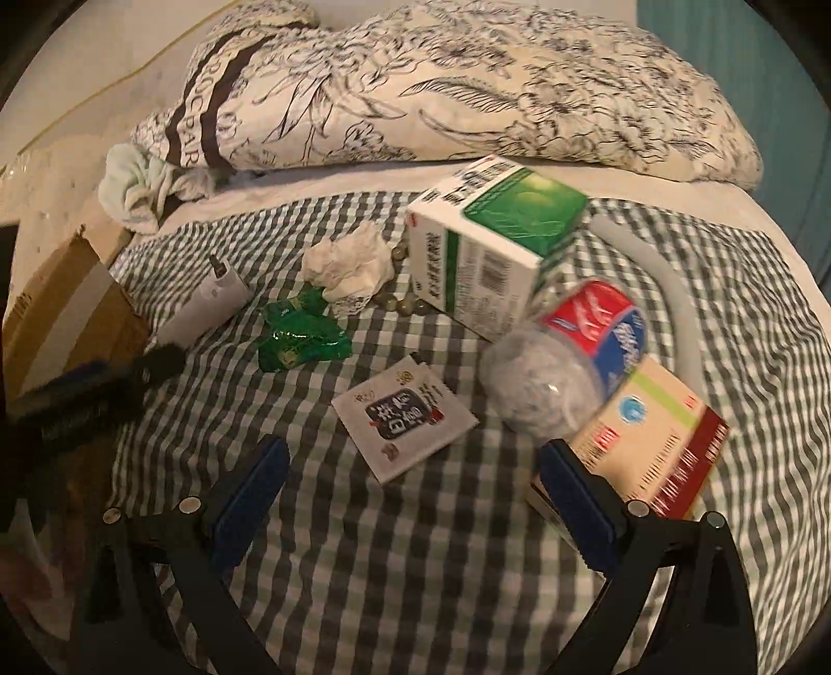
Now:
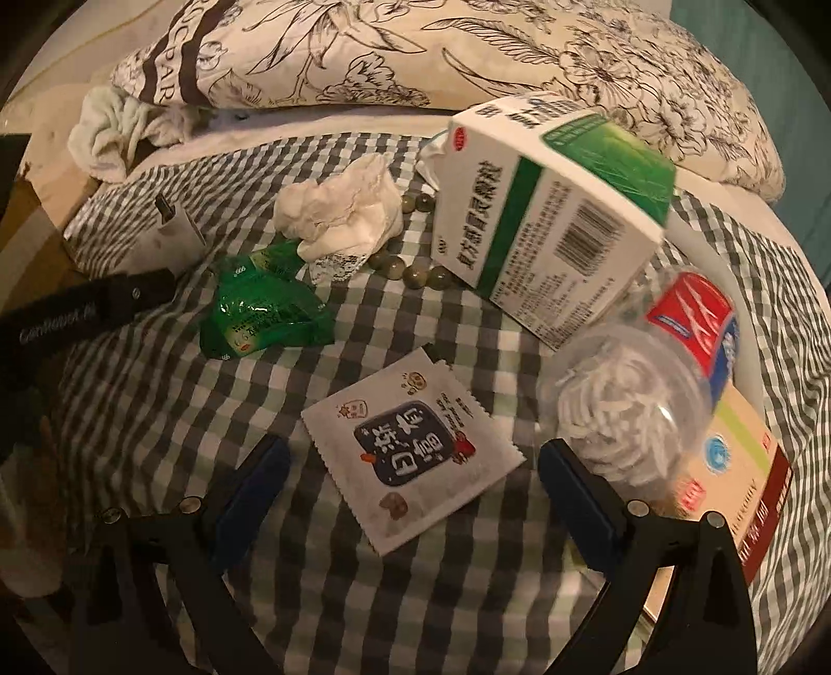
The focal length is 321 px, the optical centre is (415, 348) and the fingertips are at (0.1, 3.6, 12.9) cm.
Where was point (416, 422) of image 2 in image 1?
[405, 401]
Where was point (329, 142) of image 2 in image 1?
[337, 202]
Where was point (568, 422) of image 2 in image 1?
[505, 397]
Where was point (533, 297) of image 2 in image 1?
[477, 313]
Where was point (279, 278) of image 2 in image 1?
[311, 315]
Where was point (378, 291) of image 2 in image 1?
[380, 319]
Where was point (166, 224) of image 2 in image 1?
[221, 278]
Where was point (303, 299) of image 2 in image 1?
[329, 329]
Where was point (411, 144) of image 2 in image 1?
[402, 199]
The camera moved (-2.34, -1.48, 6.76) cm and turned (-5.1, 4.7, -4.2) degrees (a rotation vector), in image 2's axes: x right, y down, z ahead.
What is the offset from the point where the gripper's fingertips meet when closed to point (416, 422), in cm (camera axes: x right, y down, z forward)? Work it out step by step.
In image 1: (405, 401)
Lens distortion: small
Corrected for the turn = (405, 401) rotated by (5.1, -4.7, 4.2) degrees = (376, 370)
Parallax in y = 370 - 422 = -52 px
Pixels from centre = 370 - 348 = 22 px
Depth = (focal length * move down - pixels from centre * move ahead) / parallax = (321 * (-1.48) - 22 * 6.76) / (-52) = (-475.08 - 148.72) / (-52) = -623.8 / (-52) = 12.0 cm
Right of the camera = (x - centre x) * depth / focal length = (416 - 415) * 12.0 / 321 = 0.0 cm
Down from the camera = (y - centre y) * depth / focal length = (422 - 348) * 12.0 / 321 = 2.8 cm
From the fingertips = (right, down, depth) - fingertips = (0.0, 2.8, 12.0) - (0.1, 3.6, 12.9) = (-0.1, -0.8, -0.9) cm
If I closed now, would that point be between the fingertips? maybe
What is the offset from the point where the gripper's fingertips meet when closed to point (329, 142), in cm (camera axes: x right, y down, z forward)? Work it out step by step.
In image 1: (337, 202)
Lens distortion: too large to triangulate
Estimated depth ≈ 23.9 cm
Right of the camera ≈ -7.8 cm
Down from the camera ≈ -18.7 cm
From the fingertips = (right, down, depth) - fingertips = (-7.8, -18.7, 23.9) - (0.1, 3.6, 12.9) = (-7.9, -22.3, 11.0) cm
If I closed now, would that point be between the fingertips? no
